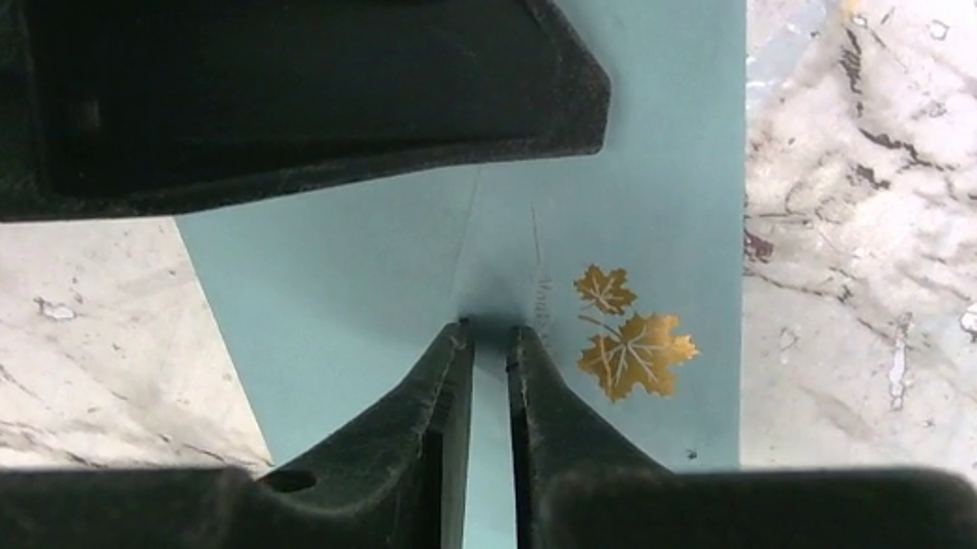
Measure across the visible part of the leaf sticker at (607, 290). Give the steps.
True span ≈ 1.1 cm
Opposite edges: (576, 286), (633, 294)
Span in pixels = √((633 - 576)² + (294 - 286)²) = 58 px
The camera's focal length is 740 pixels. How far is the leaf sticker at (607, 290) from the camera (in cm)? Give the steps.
Distance = focal length · true span / span in pixels = 740 · 1.1 / 58 = 14.0 cm
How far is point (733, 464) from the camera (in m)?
0.162
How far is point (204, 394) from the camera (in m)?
0.172
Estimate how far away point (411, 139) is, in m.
0.102
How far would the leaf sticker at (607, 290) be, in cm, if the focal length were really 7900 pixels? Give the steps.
Distance = focal length · true span / span in pixels = 7900 · 1.1 / 58 = 149.8 cm
